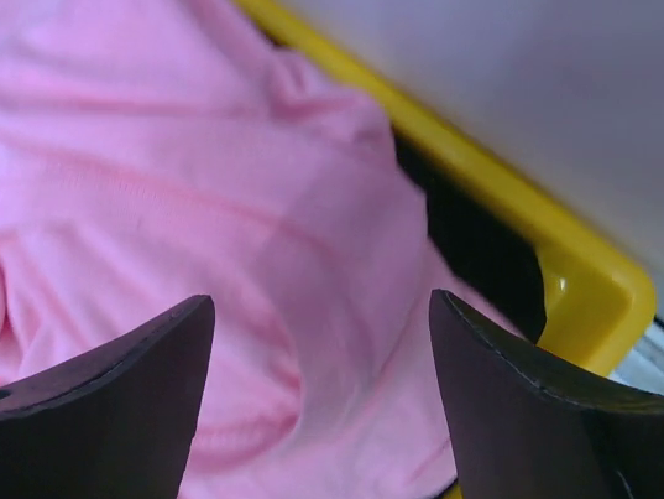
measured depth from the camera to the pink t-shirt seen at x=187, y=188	18.0 cm
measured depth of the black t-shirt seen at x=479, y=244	23.5 cm
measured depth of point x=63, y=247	18.1 cm
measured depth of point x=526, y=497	7.4 cm
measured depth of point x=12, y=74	18.9 cm
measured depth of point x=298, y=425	19.0 cm
